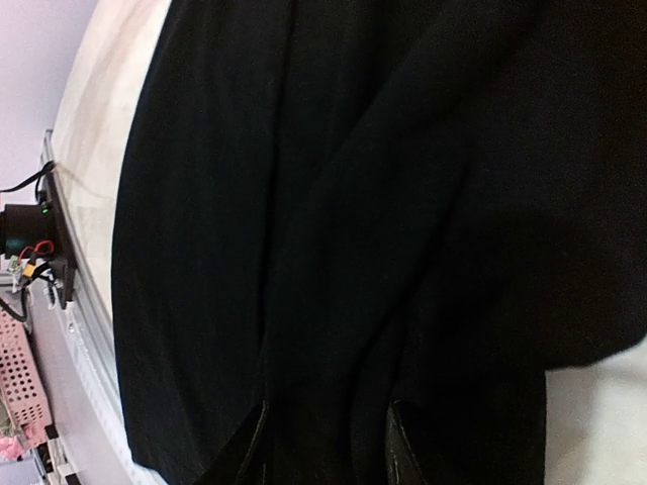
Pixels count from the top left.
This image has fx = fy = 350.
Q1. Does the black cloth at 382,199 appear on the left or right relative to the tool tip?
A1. right

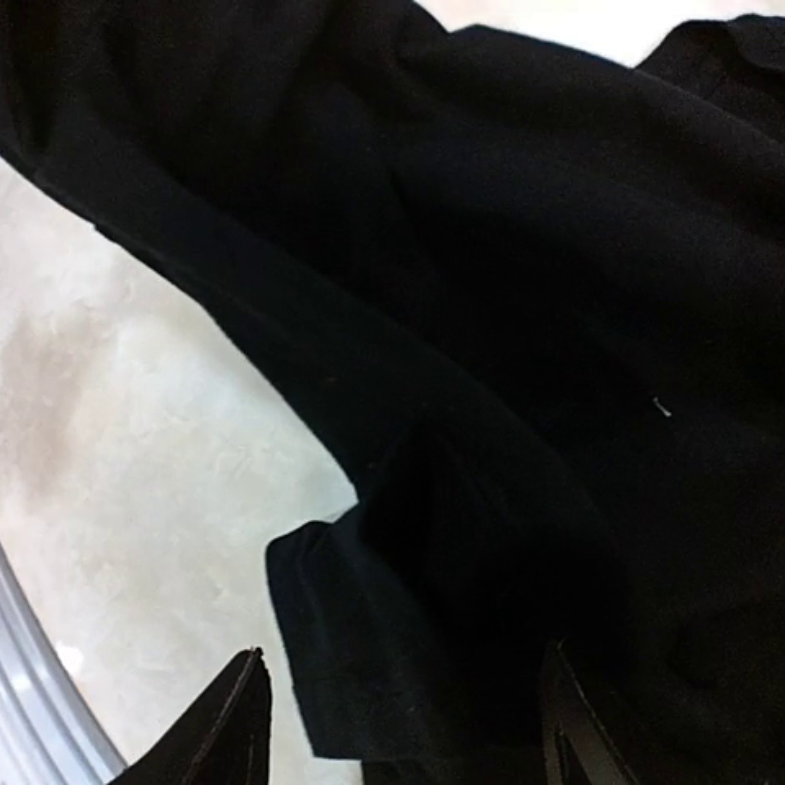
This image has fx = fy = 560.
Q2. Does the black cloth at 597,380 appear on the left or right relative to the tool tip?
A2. right

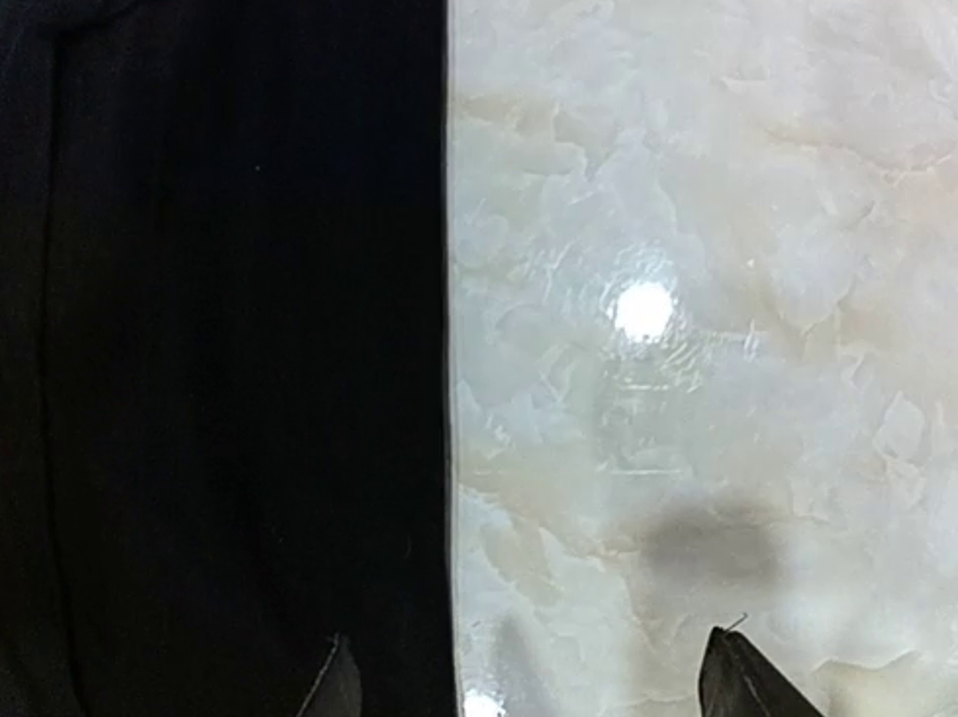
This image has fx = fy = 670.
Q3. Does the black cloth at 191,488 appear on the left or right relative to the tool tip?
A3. left

